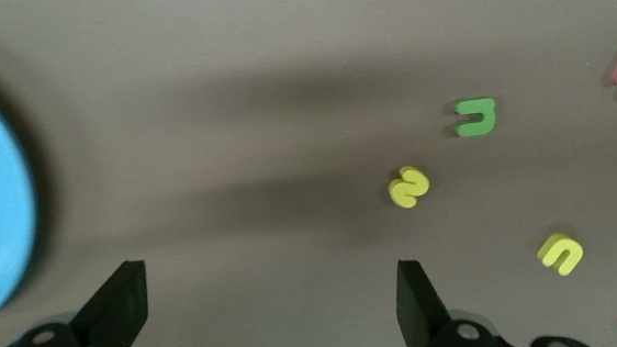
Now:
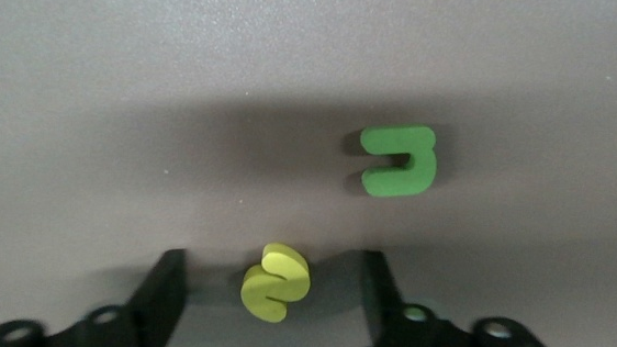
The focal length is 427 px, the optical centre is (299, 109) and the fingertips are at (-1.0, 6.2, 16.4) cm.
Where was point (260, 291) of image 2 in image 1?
[401, 191]
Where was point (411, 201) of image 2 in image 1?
[480, 139]
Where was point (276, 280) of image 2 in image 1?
[410, 184]
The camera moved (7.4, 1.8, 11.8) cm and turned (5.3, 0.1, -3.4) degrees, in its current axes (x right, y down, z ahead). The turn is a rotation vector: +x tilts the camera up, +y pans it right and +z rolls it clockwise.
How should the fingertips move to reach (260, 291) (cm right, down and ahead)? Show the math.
Match in image 1: (401, 191)
Lens distortion: small
With the camera's turn undone = (401, 191) rotated by (-5.3, -0.1, 3.4) degrees = (396, 239)
Disparity in x = 396 - 260 = 136 px
Pixels from centre = 396 - 299 = 97 px
Depth = (focal length * move right - pixels from centre * move ahead) / disparity = (427 * 7.4 - 97 * 11.8) / 136 = (3159.8 - 1144.6) / 136 = 2015.2 / 136 = 14.8 cm
Right of the camera = (x - centre x) * depth / focal length = (260 - 299) * 14.8 / 427 = -1.4 cm
Down from the camera = (y - centre y) * depth / focal length = (291 - 109) * 14.8 / 427 = 6.3 cm
From the fingertips = (right, down, depth) - fingertips = (-1.4, 6.3, 14.8) - (-1.0, 6.2, 16.4) = (-0.4, 0.1, -1.6) cm
Is that point where the fingertips would close? yes
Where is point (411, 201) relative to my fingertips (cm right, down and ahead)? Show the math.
Match in image 1: (480, 139)
Lens distortion: small
With the camera's turn undone = (480, 139) rotated by (-5.3, -0.1, 3.4) degrees = (478, 190)
Disparity in x = 478 - 411 = 67 px
Pixels from centre = 478 - 299 = 179 px
Depth = (focal length * move right - pixels from centre * move ahead) / disparity = (427 * 7.4 - 179 * 11.8) / 67 = (3159.8 - 2112.2) / 67 = 1047.6 / 67 = 15.6 cm
Right of the camera = (x - centre x) * depth / focal length = (411 - 299) * 15.6 / 427 = 4.1 cm
Down from the camera = (y - centre y) * depth / focal length = (201 - 109) * 15.6 / 427 = 3.4 cm
From the fingertips = (right, down, depth) - fingertips = (4.1, 3.4, 15.6) - (-1.0, 6.2, 16.4) = (5.1, -2.8, -0.8) cm
Is that point where the fingertips would close? no
